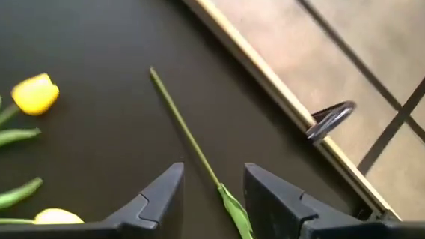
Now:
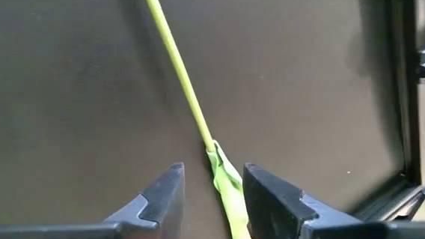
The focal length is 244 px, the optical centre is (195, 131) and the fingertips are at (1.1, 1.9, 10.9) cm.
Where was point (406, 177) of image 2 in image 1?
[366, 215]
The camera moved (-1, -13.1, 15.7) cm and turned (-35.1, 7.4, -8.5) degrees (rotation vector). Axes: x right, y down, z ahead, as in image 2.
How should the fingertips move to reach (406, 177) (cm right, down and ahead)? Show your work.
In image 1: (366, 215)
Lens distortion: small
With the camera's turn undone = (366, 215) rotated by (35.1, -7.4, 8.5) degrees = (315, 80)
Disparity in y = 80 − 177 = -97 px
Pixels from centre = 80 − 131 = -51 px
Depth = (focal length × move down − pixels from centre × move ahead) ÷ disparity = (244 × (-13.1) − (-51) × 15.7) ÷ (-97) = (-3196.4 − (-800.7)) ÷ (-97) = -2395.7 ÷ (-97) = 24.7 cm
Right of the camera ≈ 21.6 cm
Down from the camera ≈ 4.7 cm
Offset = (right, down, depth) − fingertips = (21.6, 4.7, 24.7) − (1.1, 1.9, 10.9) = (20.5, 2.8, 13.8) cm
Is that point where the fingertips would close? no
